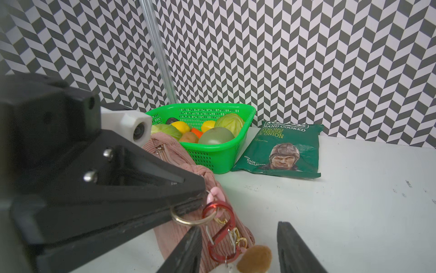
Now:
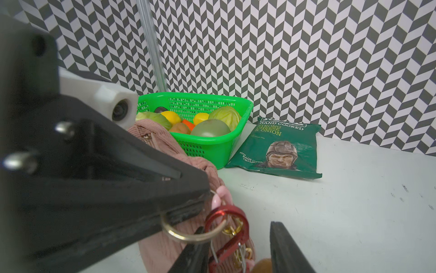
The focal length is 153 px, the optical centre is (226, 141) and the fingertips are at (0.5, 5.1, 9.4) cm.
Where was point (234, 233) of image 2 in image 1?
[226, 222]
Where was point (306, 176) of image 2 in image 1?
[306, 176]
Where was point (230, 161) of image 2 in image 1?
[235, 165]
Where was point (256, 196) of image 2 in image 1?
[259, 197]
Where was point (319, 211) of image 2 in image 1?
[318, 208]
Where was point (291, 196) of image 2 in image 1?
[293, 195]
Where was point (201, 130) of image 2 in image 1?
[207, 138]
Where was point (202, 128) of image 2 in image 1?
[209, 136]
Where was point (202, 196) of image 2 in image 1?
[199, 195]
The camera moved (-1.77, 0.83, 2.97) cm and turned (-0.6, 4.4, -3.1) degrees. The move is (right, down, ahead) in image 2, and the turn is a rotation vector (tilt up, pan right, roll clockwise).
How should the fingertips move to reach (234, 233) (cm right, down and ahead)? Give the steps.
In image 1: (226, 222)
Lens distortion: small
Without the rotation = (226, 222) rotated by (0.6, -4.4, 3.1) degrees = (210, 220)
Shift in x = 210 − 234 = -24 px
Pixels from centre = 210 − 226 = -16 px
Depth = (focal length × move right − pixels from centre × move ahead) / shift = (153 × (-1.77) − (-16) × 2.97) / (-24) = (-270.81 − (-47.52)) / (-24) = -223.29 / (-24) = 9.3 cm
Right of the camera ≈ 0.4 cm
Down from the camera ≈ 5.2 cm
From the fingertips = (right, down, depth) − fingertips = (0.4, 5.2, 9.3) − (0.5, 5.1, 9.4) = (-0.1, 0.1, -0.1) cm
Is that point where the fingertips would close? yes
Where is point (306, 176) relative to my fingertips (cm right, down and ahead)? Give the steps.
In image 1: (306, 176)
Lens distortion: small
Without the rotation = (306, 176) rotated by (0.6, -4.4, 3.1) degrees = (290, 177)
Shift in x = 290 − 306 = -16 px
Pixels from centre = 290 − 226 = 64 px
Depth = (focal length × move right − pixels from centre × move ahead) / shift = (153 × (-1.77) − 64 × 2.97) / (-16) = (-270.81 − 190.08) / (-16) = -460.89 / (-16) = 28.8 cm
Right of the camera ≈ 15.0 cm
Down from the camera ≈ 6.2 cm
From the fingertips = (right, down, depth) − fingertips = (15.0, 6.2, 28.8) − (0.5, 5.1, 9.4) = (14.5, 1.1, 19.4) cm
Is that point where the fingertips would close? no
